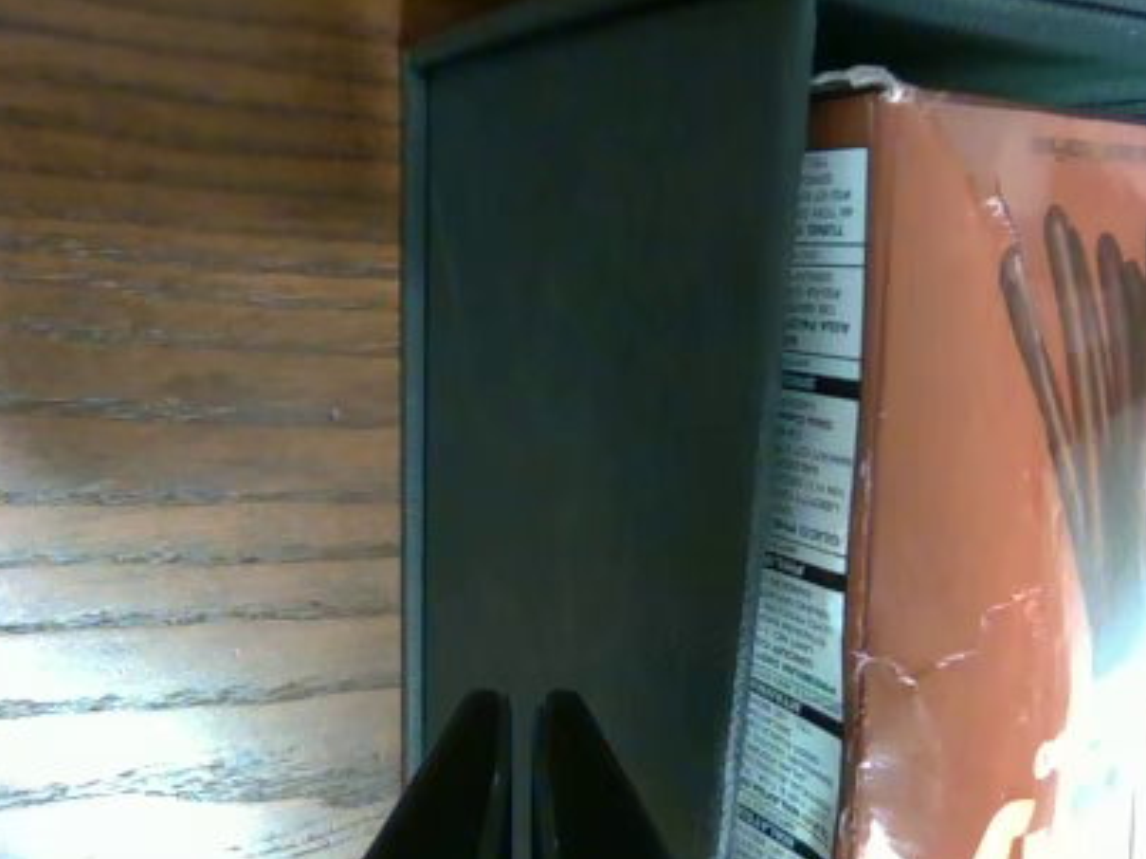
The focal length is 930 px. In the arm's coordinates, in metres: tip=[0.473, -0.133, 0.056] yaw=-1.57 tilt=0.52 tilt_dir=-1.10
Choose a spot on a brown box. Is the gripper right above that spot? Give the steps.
Brown box: pixel (999, 499)
Spot straight below the gripper: (336, 538)
Offset right in the image: about 0.041 m
Offset up in the image: about 0.026 m
Image right, in the arm's axes = (cos(yaw), sin(yaw)) = (cos(-1.57), sin(-1.57)) = (0.001, -1.000)
Image up, in the arm's axes = (-sin(yaw), cos(yaw)) = (1.000, 0.001)
Move = offset right * image right + offset up * image up = 0.041 * (0.001, -1.000) + 0.026 * (1.000, 0.001) = (0.026, -0.041) m
Goal = tip + move = (0.473, -0.133) + (0.026, -0.041) = (0.499, -0.174) m
Distance to move = sqrt(0.026^2 + (-0.041)^2) = 0.049 m
Lined up (within 0.02 m)? 0.049 >= 0.02, so no
